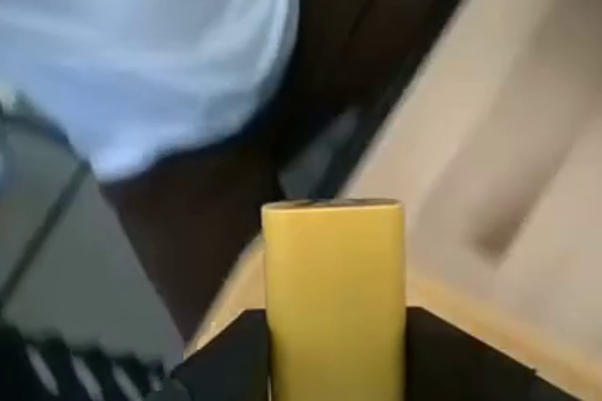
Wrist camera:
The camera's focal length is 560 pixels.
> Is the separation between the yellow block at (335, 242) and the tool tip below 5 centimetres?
Yes.
